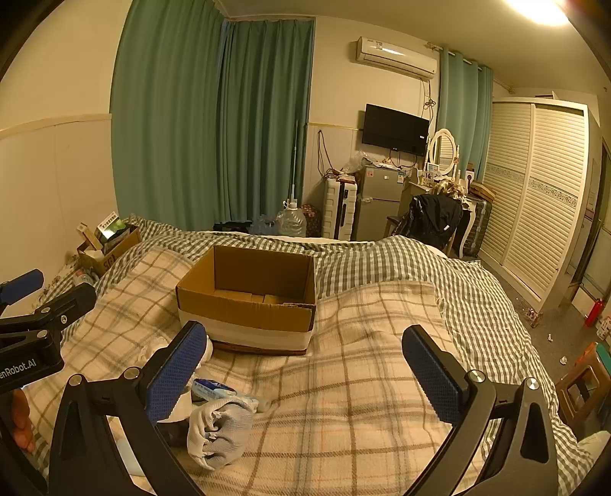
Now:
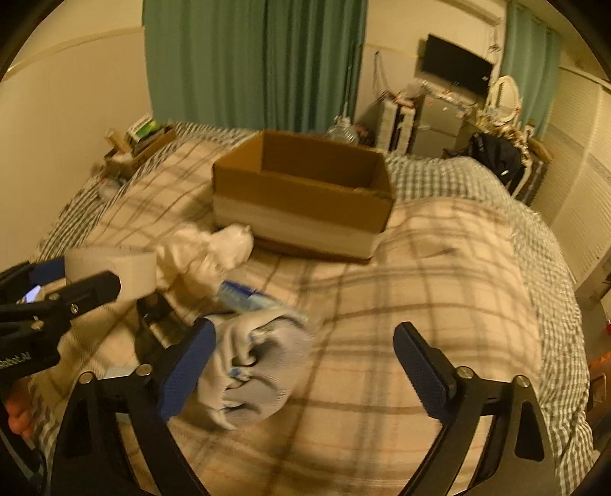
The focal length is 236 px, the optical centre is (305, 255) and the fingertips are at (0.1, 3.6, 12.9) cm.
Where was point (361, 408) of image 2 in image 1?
[296, 455]
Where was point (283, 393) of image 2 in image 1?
[237, 446]
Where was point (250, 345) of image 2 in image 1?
[213, 420]
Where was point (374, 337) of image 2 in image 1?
[304, 410]
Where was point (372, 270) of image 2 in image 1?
[305, 360]
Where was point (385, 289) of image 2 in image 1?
[314, 375]
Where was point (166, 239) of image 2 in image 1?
[146, 345]
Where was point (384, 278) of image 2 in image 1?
[313, 367]
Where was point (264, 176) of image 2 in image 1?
[216, 296]
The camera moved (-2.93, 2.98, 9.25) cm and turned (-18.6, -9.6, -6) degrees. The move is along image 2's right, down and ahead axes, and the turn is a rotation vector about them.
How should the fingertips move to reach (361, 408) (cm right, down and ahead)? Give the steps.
In image 1: (296, 455)
Lens distortion: too large to triangulate
Depth by eye: about 12.7 cm
Right of the camera: about 3.7 cm
Down from the camera: about 9.9 cm
Offset = (right, down, depth) - fingertips = (3.7, 9.9, 12.7) - (0.1, 3.6, 12.9) = (3.6, 6.3, -0.2) cm
Between the fingers? no
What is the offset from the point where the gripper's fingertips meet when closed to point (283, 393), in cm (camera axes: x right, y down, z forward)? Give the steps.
In image 1: (237, 446)
Lens distortion: too large to triangulate
Depth by eye: about 10.9 cm
Right of the camera: about -1.2 cm
Down from the camera: about 7.3 cm
Offset = (right, down, depth) - fingertips = (-1.2, 7.3, 10.9) - (0.1, 3.6, 12.9) = (-1.3, 3.7, -2.0) cm
Between the fingers? no
